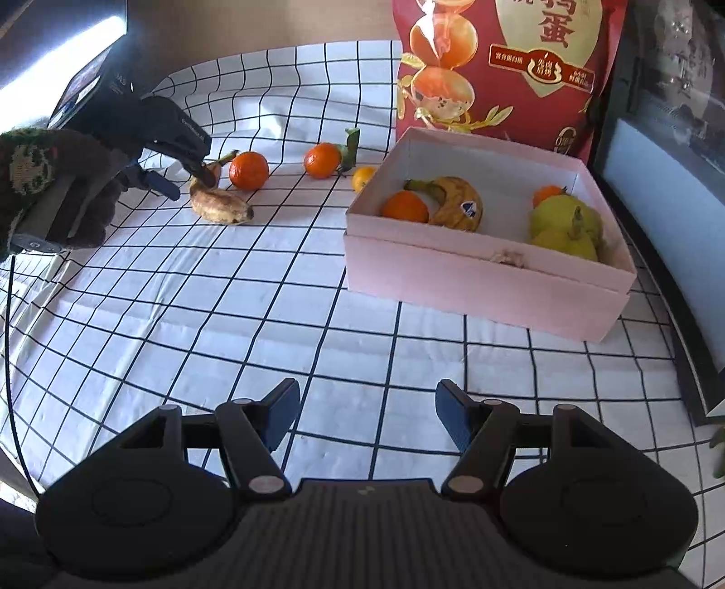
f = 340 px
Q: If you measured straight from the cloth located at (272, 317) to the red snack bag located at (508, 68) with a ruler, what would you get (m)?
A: ~0.334 meters
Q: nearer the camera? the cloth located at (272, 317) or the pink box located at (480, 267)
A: The pink box
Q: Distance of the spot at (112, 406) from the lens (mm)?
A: ~182 millimeters
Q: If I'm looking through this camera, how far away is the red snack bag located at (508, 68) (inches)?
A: ~10.3 inches
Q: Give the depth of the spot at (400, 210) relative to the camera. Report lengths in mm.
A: ~261 millimeters
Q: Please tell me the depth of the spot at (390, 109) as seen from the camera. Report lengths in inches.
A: ~16.7 inches
